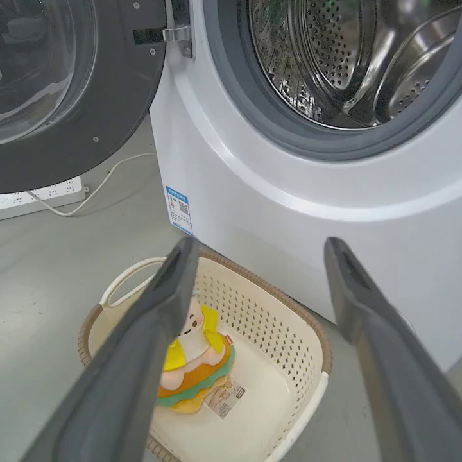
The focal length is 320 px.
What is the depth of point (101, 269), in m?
0.676
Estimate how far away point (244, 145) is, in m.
0.490
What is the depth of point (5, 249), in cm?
71.9
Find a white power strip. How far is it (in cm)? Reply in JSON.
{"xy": [7, 206], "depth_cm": 79.4}
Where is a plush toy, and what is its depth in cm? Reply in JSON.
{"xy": [201, 350], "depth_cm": 43.2}
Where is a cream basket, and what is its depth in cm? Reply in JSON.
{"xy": [281, 367], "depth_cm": 50.1}
